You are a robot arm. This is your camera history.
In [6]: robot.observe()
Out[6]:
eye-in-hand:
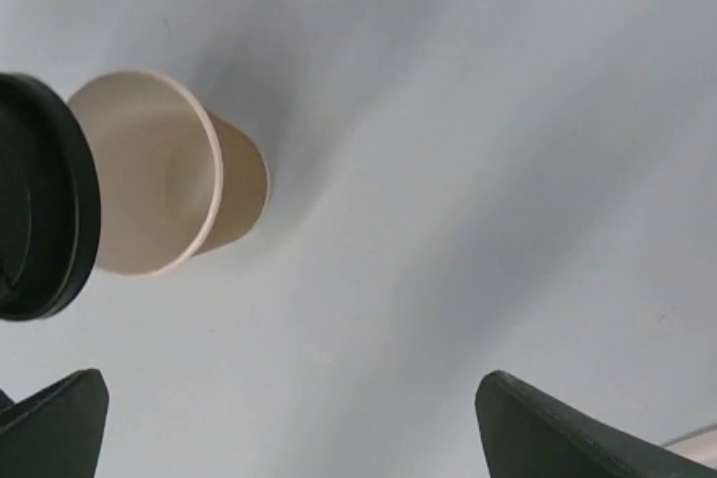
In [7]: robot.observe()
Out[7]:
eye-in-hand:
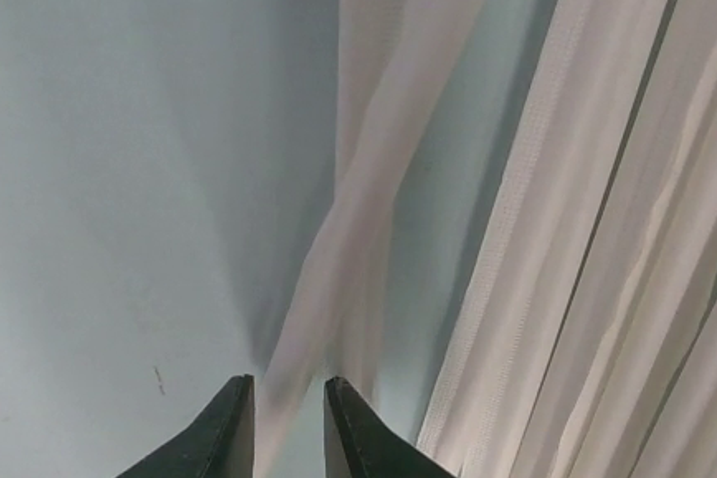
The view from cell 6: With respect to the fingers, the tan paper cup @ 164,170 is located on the left.
